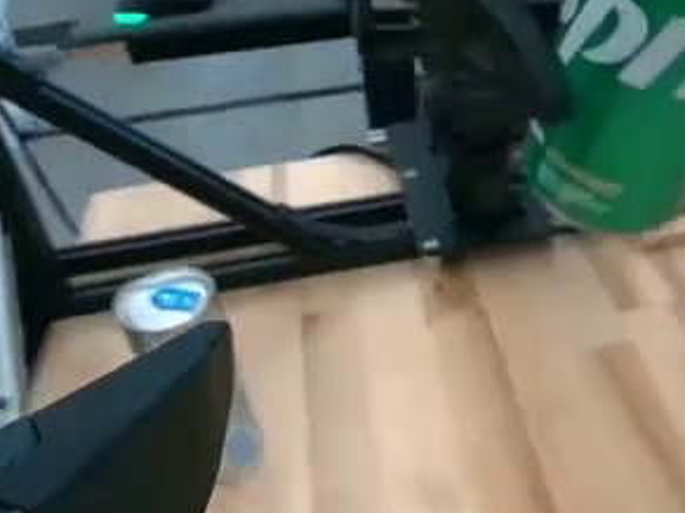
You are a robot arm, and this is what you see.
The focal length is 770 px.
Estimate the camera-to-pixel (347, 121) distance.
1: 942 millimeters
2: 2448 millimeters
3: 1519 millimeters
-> 2
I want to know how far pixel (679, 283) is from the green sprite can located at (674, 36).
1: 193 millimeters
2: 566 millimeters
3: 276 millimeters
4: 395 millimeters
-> 4
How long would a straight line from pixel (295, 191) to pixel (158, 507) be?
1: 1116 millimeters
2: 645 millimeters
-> 2
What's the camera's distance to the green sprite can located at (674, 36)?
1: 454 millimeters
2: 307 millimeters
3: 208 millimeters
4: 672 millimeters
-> 3
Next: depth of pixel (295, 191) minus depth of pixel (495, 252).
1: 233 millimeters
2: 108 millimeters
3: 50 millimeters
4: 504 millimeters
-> 2
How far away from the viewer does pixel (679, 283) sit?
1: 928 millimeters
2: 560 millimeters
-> 2
